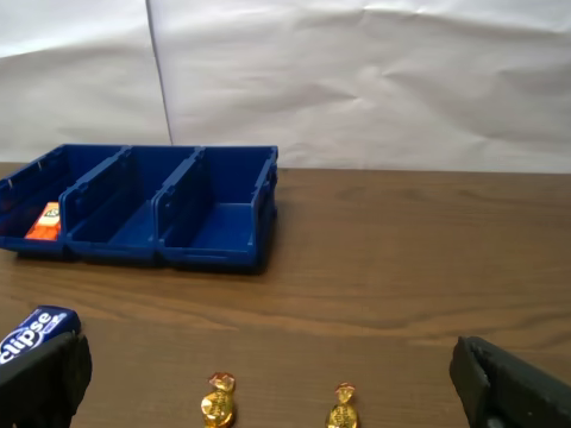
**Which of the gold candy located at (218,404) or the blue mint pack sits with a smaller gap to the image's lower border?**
the gold candy

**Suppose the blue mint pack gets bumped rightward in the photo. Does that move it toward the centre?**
yes

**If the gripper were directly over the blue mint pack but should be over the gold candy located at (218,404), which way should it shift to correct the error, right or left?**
right

